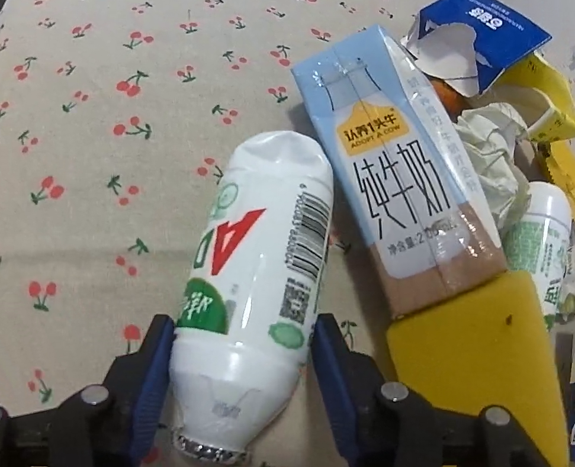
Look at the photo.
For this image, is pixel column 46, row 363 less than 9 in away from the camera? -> yes
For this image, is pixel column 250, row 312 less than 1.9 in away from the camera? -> no
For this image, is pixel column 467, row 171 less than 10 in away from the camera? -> yes
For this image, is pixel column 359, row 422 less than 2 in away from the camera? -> no
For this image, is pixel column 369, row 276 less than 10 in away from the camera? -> yes
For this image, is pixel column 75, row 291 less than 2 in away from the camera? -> no
